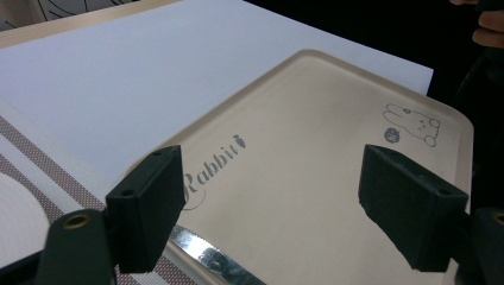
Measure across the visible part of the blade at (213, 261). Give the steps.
Actual size ≈ 1.4 cm
Edges: (209, 268), (221, 252)
Apparent size = √((221 - 209)² + (268 - 252)²) = 20 px
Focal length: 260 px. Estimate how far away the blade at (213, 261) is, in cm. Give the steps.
Depth = focal length · actual size / apparent size = 260 · 1.4 / 20 = 18.2 cm
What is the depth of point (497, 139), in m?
0.358
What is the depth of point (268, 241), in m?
0.202
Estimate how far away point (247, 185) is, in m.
0.234
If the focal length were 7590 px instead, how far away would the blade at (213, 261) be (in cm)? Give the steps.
Depth = focal length · actual size / apparent size = 7590 · 1.4 / 20 = 531.3 cm
